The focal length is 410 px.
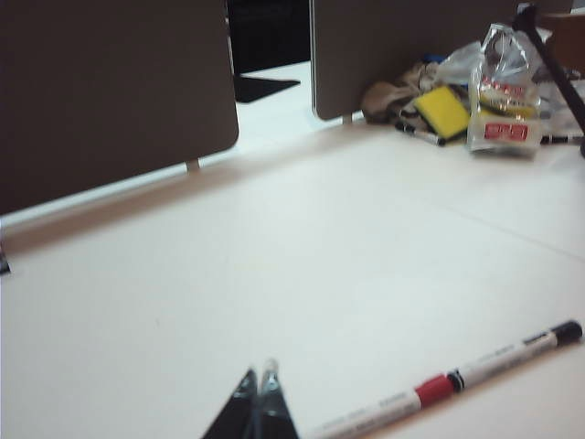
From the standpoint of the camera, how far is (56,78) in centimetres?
57.0

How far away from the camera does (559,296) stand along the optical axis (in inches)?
16.93

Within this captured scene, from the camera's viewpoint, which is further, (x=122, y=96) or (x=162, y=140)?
(x=162, y=140)

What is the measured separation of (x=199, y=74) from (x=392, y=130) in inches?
17.28

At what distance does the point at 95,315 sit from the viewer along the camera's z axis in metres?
0.439

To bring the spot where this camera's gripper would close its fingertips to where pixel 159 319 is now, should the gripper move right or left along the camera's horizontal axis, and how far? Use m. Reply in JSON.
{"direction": "left", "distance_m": 0.136}

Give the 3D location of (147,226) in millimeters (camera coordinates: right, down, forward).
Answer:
(-221, 8, 603)

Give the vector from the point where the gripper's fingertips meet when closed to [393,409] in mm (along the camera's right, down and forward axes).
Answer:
(79, 103, 217)

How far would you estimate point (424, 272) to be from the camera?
18.76 inches

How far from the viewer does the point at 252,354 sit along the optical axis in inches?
14.99

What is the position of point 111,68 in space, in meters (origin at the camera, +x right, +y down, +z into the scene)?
(-0.275, -0.223, 0.610)

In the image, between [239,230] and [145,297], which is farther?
[239,230]

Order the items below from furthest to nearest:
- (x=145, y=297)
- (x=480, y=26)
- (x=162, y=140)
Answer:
(x=480, y=26), (x=162, y=140), (x=145, y=297)

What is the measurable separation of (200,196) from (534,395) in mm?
530

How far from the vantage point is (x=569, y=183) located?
65.4 centimetres

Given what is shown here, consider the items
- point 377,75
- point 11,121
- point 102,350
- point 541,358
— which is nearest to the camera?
point 541,358

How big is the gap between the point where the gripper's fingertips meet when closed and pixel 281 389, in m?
0.271

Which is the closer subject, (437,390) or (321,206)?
(437,390)

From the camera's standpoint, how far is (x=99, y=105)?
0.619m

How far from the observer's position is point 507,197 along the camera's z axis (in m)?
0.628

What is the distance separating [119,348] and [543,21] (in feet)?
3.766

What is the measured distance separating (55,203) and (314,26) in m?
0.573

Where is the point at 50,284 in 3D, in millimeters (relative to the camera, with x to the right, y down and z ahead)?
(-294, 76, 491)

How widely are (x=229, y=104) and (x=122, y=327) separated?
0.471m

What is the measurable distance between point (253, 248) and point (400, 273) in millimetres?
188

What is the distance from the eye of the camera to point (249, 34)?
2.551m

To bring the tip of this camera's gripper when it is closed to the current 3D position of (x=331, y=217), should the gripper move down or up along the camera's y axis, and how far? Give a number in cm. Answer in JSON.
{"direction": "up", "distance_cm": 4.3}
